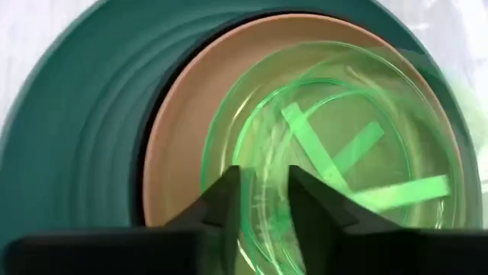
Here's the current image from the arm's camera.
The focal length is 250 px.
Does the hand show up to the right of the top neon-green plate at (x=343, y=153) in the frame?
A. No
B. Yes
Answer:
A.
Does shifting the gripper rightward move it toward the teal-green plate at (x=69, y=137)?
A. No
B. Yes
Answer:
A.
The top neon-green plate at (x=343, y=153) stays put; if you carried the orange-tan plate at (x=179, y=130) there, would you move it right or left across the image?
A. right
B. left
Answer:
A.
Down or up — which way should the gripper shift in the frame to retreat from the teal-green plate at (x=69, y=137)?
A. up
B. down
Answer:
B.
